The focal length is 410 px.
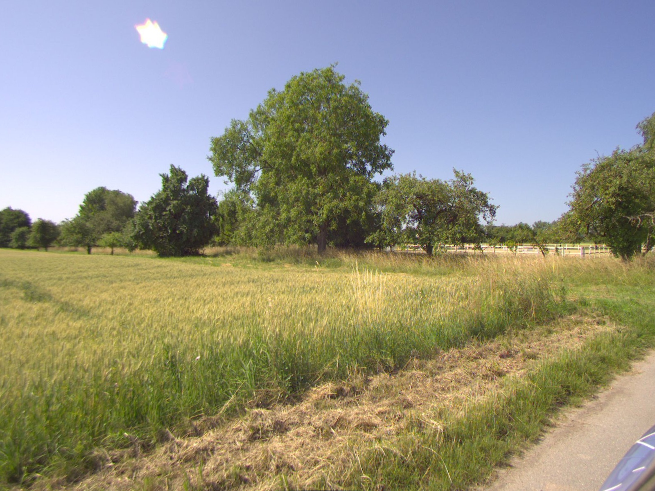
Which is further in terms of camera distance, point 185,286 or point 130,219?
point 130,219

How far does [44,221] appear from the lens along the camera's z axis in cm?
7888

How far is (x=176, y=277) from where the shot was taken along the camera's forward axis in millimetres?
12682

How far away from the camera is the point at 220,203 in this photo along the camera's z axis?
45.4m

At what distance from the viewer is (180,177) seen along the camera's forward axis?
113ft

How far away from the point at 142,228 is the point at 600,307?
32182mm

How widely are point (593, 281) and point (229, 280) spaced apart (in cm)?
1468

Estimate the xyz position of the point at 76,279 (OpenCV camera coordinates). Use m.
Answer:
(-7.52, 0.99, 12.09)

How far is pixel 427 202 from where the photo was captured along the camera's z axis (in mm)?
25696

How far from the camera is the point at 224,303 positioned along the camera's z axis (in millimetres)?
6370

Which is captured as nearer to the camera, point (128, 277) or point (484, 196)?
point (128, 277)

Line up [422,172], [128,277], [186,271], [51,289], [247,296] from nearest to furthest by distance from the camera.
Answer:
[247,296] → [51,289] → [128,277] → [186,271] → [422,172]

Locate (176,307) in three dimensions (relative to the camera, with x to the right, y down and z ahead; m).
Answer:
(-2.59, 1.02, 6.96)

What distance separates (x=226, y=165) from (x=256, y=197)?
7550 mm

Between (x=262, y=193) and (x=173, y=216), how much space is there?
10.6 meters

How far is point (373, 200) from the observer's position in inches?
1046

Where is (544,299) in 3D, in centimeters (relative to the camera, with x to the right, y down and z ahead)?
(406, 97, 766)

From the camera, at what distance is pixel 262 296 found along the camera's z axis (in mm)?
7533

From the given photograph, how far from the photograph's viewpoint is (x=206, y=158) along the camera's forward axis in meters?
32.6

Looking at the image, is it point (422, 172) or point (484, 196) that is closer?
point (484, 196)

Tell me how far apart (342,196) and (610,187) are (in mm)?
14747

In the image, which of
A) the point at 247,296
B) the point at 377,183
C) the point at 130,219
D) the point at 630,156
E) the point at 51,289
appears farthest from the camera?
the point at 130,219

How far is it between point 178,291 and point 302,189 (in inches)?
779
